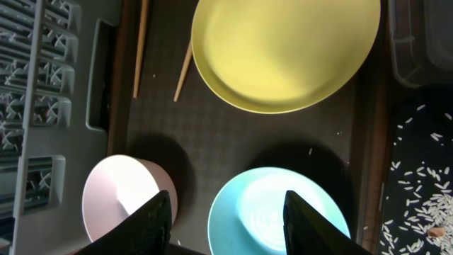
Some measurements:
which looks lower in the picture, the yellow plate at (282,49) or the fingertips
the fingertips
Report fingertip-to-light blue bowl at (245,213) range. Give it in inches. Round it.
6
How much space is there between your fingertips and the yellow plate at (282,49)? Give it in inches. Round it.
8
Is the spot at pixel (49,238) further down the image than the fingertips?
yes
